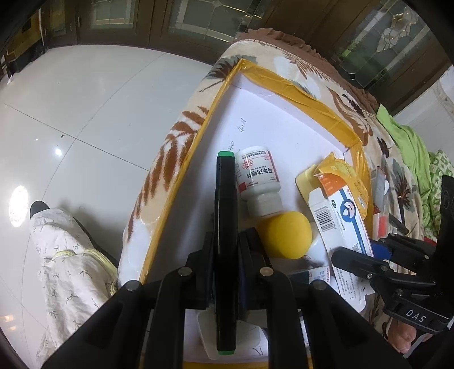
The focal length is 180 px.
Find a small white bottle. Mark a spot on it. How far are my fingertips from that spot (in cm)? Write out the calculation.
Where the fingertips would meet: at (225, 237), depth ≈ 13.1 cm
Small white bottle: at (257, 180), depth ≈ 13.0 cm
Forward = object depth - fingertip depth = 13.0 - 13.1 = -0.1 cm
Right of the fingertips ≈ 2.5 cm
Down from the fingertips ≈ -4.4 cm
Distance = √(forward² + right² + down²) = √((-0.1)² + 2.5² + (-4.4)²) = 5.1 cm
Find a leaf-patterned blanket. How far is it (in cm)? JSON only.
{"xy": [314, 83], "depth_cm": 28.4}
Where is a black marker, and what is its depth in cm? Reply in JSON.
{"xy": [226, 215], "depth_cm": 10.9}
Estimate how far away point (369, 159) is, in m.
0.275
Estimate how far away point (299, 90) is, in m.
0.183
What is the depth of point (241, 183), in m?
0.134
